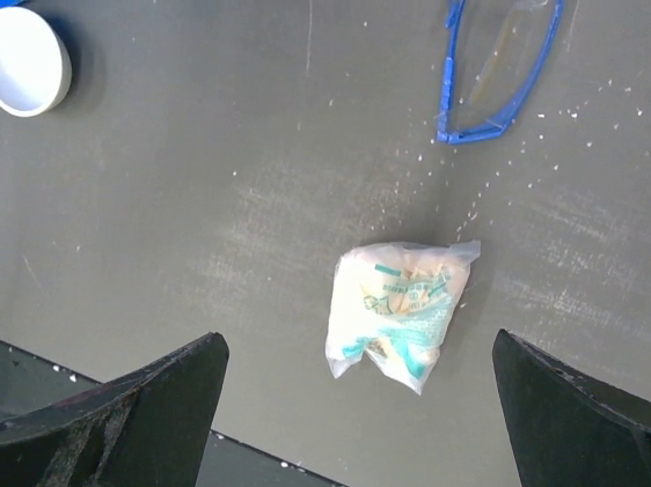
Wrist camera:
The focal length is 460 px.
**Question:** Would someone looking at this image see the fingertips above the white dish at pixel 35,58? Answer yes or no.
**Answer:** No.

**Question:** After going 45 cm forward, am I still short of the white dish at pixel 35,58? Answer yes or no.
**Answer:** no

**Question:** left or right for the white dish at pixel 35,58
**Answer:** Looks like left.

